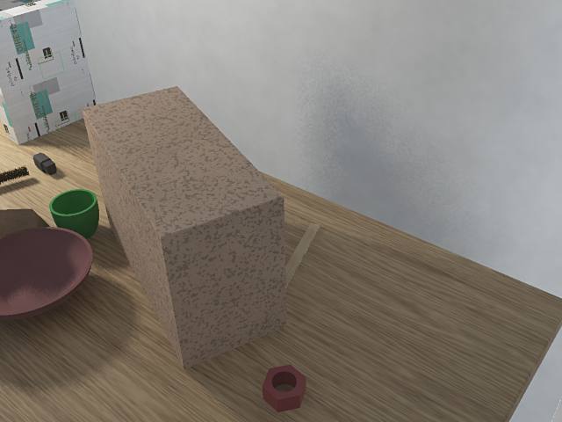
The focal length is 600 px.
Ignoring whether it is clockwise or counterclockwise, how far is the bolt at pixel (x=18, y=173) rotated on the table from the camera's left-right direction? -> 31°
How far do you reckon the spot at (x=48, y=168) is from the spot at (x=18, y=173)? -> 36 millimetres
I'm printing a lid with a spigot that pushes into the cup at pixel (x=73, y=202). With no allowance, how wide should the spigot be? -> 45 millimetres
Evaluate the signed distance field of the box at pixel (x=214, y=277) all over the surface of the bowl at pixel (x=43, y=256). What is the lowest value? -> 33 millimetres
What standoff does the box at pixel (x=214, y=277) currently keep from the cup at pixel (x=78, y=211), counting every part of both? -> 7 millimetres
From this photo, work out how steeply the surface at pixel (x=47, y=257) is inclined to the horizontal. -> 36°
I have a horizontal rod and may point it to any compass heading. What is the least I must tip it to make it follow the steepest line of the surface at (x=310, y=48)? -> 90°
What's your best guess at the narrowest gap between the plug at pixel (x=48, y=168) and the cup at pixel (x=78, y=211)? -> 111 millimetres
